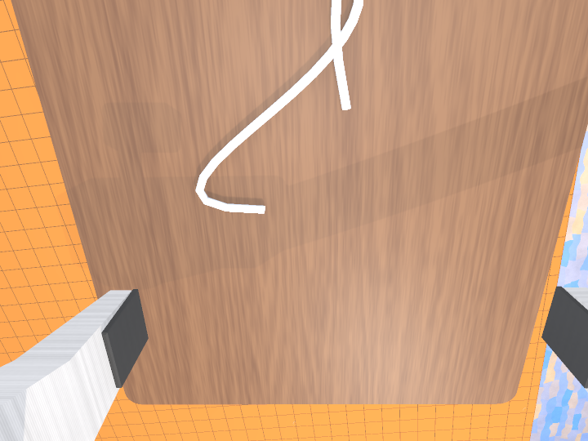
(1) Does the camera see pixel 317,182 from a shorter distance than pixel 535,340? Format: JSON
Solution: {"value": true}
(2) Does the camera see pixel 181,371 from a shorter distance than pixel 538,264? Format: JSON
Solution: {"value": false}
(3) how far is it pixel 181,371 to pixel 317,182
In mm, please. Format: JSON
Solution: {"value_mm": 249}
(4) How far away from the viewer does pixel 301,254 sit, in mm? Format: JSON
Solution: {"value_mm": 341}
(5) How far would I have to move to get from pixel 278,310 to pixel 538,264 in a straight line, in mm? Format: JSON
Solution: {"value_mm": 237}
